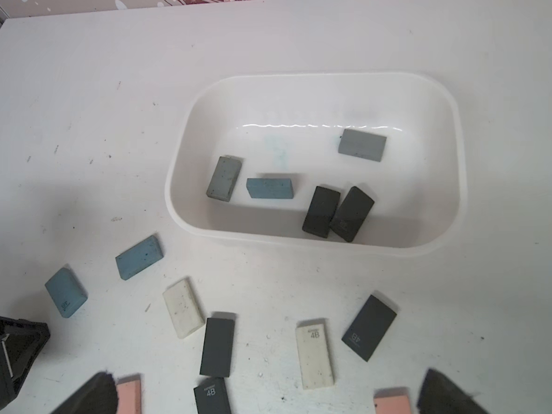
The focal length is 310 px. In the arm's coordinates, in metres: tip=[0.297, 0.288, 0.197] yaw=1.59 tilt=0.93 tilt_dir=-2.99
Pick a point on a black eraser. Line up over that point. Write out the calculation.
Black eraser: pixel (362, 337)
Where the gripper would land: (306, 380)
Offset right in the picture ≈ 0.048 m
Offset up in the picture ≈ 0.029 m
Picture right, in the arm's axes = (cos(yaw), sin(yaw)) = (cos(1.59), sin(1.59)) = (-0.019, 1.000)
Picture up, in the arm's axes = (-sin(yaw), cos(yaw)) = (-1.000, -0.019)
Move = offset right × picture right + offset up × picture up = 0.048 × (-0.019, 1.000) + 0.029 × (-1.000, -0.019) = (-0.030, 0.047) m
Goal = tip + move = (0.297, 0.288) + (-0.030, 0.047) = (0.267, 0.335) m
Length of the move = √((-0.030)² + 0.047²) = 0.056 m
Lined up before moving (within 0.02 m)? 0.056 ≥ 0.02, so no
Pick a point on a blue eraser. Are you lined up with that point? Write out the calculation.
Blue eraser: pixel (144, 253)
Where the gripper would land: (306, 380)
Offset right in the picture ≈ -0.161 m
Offset up in the picture ≈ 0.107 m
Picture right, in the arm's axes = (cos(yaw), sin(yaw)) = (cos(1.59), sin(1.59)) = (-0.019, 1.000)
Picture up, in the arm's axes = (-sin(yaw), cos(yaw)) = (-1.000, -0.019)
Move = offset right × picture right + offset up × picture up = -0.161 × (-0.019, 1.000) + 0.107 × (-1.000, -0.019) = (-0.104, -0.163) m
Goal = tip + move = (0.297, 0.288) + (-0.104, -0.163) = (0.193, 0.125) m
Length of the move = √((-0.104)² + (-0.163)²) = 0.193 m
Lined up (within 0.02 m)? 0.193 ≥ 0.02, so no
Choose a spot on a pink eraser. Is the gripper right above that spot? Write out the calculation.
Pink eraser: pixel (393, 407)
Where the gripper would land: (306, 380)
Offset right in the picture ≈ 0.065 m
Offset up in the picture ≈ -0.017 m
Picture right, in the arm's axes = (cos(yaw), sin(yaw)) = (cos(1.59), sin(1.59)) = (-0.019, 1.000)
Picture up, in the arm's axes = (-sin(yaw), cos(yaw)) = (-1.000, -0.019)
Move = offset right × picture right + offset up × picture up = 0.065 × (-0.019, 1.000) + (-0.017) × (-1.000, -0.019) = (0.016, 0.065) m
Goal = tip + move = (0.297, 0.288) + (0.016, 0.065) = (0.313, 0.353) m
Length of the move = √(0.016² + 0.065²) = 0.067 m
Lined up (within 0.02 m)? 0.067 ≥ 0.02, so no
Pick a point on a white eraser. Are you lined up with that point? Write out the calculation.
White eraser: pixel (187, 322)
Where the gripper would land: (306, 380)
Offset right in the picture ≈ -0.106 m
Offset up in the picture ≈ 0.043 m
Picture right, in the arm's axes = (cos(yaw), sin(yaw)) = (cos(1.59), sin(1.59)) = (-0.019, 1.000)
Picture up, in the arm's axes = (-sin(yaw), cos(yaw)) = (-1.000, -0.019)
Move = offset right × picture right + offset up × picture up = -0.106 × (-0.019, 1.000) + 0.043 × (-1.000, -0.019) = (-0.041, -0.107) m
Goal = tip + move = (0.297, 0.288) + (-0.041, -0.107) = (0.256, 0.181) m
Length of the move = √((-0.041)² + (-0.107)²) = 0.115 m
Lined up (within 0.02 m)? 0.115 ≥ 0.02, so no
